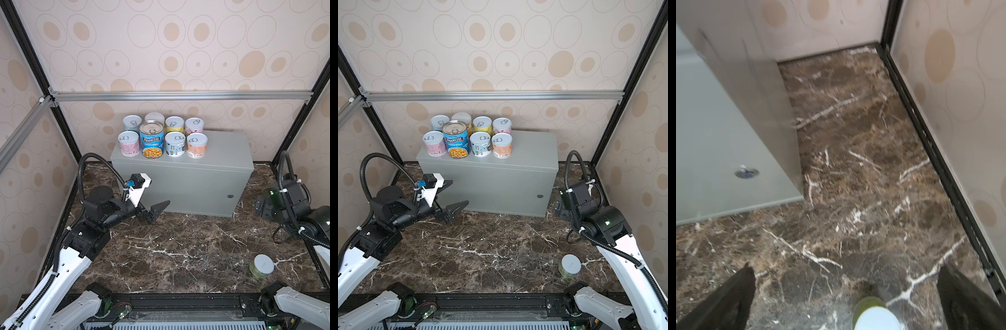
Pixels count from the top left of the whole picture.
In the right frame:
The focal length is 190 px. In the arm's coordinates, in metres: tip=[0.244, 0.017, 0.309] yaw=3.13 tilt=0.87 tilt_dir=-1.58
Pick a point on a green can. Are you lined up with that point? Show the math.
Green can: at (876, 320)
Where the gripper would land if lowered straight down: (846, 259)
Error right in the image ≈ 0.045 m
Error up in the image ≈ -0.078 m
Image right, in the arm's axes = (cos(yaw), sin(yaw)) = (cos(3.13), sin(3.13)) = (-1.000, 0.012)
Image up, in the arm's axes = (-sin(yaw), cos(yaw)) = (-0.012, -1.000)
Move = error right × image right + error up × image up = 0.045 × (-1.000, 0.012) + (-0.078) × (-0.012, -1.000) = (-0.044, 0.079) m
Goal = tip + move = (0.244, 0.017) + (-0.044, 0.079) = (0.200, 0.096) m
Distance to move = √((-0.044)² + 0.079²) = 0.090 m
Lined up (within 0.02 m)? 0.090 ≥ 0.02, so no
